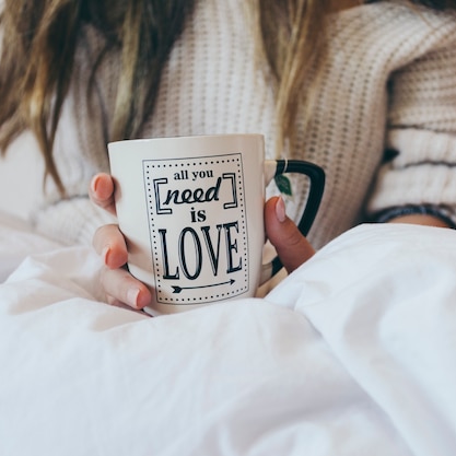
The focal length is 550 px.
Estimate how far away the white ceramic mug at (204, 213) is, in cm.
34.3
